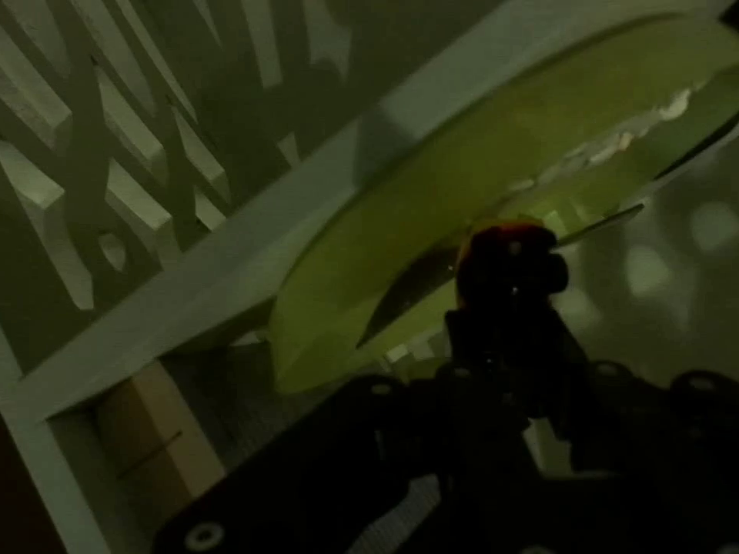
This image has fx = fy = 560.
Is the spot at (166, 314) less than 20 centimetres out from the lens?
Yes

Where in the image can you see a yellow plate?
(384, 230)

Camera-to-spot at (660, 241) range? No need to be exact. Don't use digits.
Thirty-two centimetres

